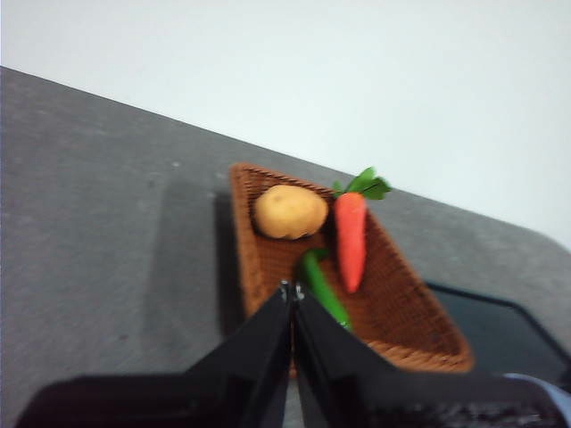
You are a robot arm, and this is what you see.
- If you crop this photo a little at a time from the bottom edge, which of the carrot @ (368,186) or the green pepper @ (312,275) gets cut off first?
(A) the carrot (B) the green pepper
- (B) the green pepper
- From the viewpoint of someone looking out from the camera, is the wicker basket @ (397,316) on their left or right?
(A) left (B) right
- (B) right
